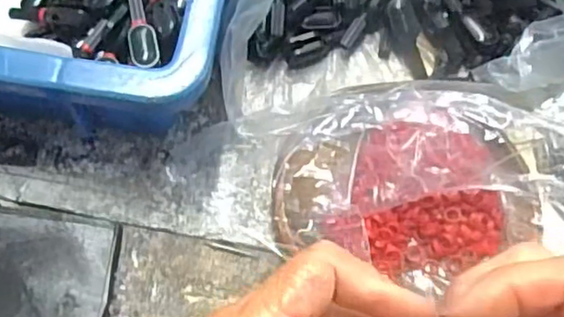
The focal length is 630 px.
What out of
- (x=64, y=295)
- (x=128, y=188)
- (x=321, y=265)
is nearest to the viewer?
(x=321, y=265)

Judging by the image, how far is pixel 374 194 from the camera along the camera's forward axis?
0.928 feet

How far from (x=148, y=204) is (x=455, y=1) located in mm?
185

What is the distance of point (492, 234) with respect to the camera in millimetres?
286

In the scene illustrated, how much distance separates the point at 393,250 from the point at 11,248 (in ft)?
0.55

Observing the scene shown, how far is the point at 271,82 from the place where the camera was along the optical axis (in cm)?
32.1

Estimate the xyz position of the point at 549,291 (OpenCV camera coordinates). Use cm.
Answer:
(8.1, 4.0, 20.4)

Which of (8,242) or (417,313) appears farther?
(8,242)

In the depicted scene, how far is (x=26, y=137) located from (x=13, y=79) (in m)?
0.08

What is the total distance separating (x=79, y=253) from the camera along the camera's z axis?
0.27m

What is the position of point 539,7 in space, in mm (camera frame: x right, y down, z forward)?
(127, -75, 321)

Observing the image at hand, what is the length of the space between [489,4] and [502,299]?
0.561 ft

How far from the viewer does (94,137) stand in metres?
0.30

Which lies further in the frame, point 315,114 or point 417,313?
point 315,114

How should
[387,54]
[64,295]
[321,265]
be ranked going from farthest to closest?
[387,54] → [64,295] → [321,265]

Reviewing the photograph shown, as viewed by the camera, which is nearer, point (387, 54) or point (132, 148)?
point (132, 148)

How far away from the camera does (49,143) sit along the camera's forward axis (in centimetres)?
29.8

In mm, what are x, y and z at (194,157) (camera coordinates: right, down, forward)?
(-43, -1, 304)

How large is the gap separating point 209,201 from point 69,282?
0.07 meters

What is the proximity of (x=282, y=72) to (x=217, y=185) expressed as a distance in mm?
70

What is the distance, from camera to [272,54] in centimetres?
32.4

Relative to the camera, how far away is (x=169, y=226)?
0.29 m

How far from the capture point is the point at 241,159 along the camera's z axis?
1.001ft
